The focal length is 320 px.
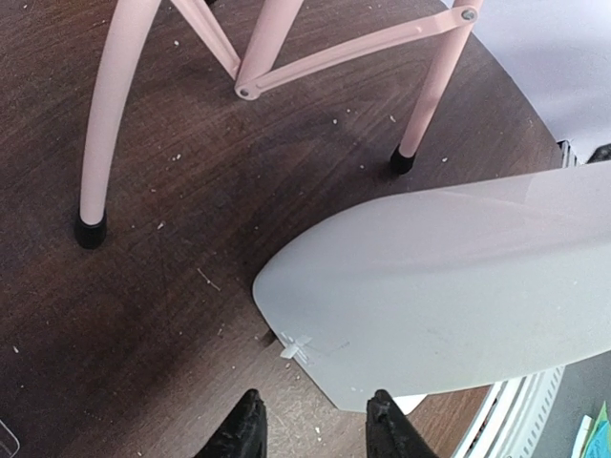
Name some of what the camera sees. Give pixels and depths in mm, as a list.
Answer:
- translucent cover (449, 296): 87 mm

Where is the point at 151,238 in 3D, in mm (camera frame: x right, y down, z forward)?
(-97, 0, 175)

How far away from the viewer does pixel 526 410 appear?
0.852ft

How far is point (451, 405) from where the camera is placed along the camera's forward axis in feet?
0.744

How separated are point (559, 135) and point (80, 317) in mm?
775

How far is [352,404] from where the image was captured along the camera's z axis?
16.4 cm

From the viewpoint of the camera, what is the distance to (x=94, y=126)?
9.7cm

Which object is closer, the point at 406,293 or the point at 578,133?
the point at 406,293

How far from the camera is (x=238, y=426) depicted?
70 mm

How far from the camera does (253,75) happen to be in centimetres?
18.3

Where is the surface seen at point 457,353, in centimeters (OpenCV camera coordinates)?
(4.8, 3.8, 9.5)

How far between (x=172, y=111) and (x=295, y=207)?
0.113 m

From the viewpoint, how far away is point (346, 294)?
116 millimetres

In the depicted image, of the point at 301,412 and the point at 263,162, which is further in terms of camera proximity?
the point at 263,162

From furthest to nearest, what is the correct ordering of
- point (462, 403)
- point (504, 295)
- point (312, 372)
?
1. point (462, 403)
2. point (312, 372)
3. point (504, 295)

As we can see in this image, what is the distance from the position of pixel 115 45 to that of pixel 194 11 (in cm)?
4.8

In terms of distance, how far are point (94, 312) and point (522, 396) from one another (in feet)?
1.262

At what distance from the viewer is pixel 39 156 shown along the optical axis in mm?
154
